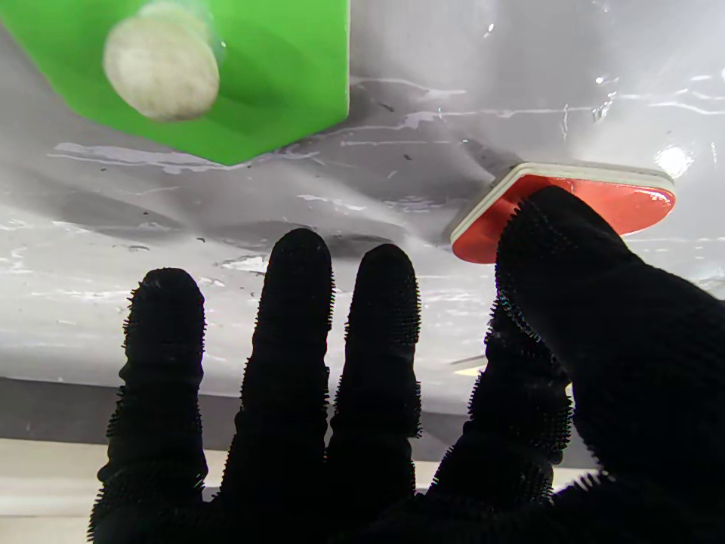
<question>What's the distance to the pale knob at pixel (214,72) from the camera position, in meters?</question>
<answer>Approx. 0.051 m.</answer>
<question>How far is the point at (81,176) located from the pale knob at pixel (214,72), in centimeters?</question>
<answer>Approx. 5.5 cm.</answer>
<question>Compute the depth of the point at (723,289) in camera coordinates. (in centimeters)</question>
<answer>Approx. 14.8 cm.</answer>
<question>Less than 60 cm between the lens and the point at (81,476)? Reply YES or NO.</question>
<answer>YES.</answer>
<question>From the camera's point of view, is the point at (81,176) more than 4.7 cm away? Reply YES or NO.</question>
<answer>YES.</answer>
